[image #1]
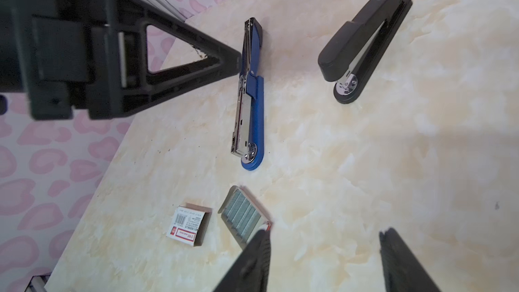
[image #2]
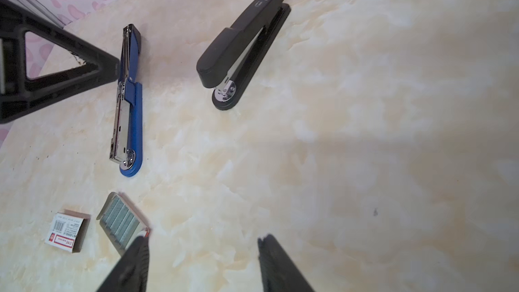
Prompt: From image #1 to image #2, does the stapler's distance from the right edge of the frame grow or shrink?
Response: grow

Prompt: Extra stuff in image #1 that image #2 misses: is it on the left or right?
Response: left

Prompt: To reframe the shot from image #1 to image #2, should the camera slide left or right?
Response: right

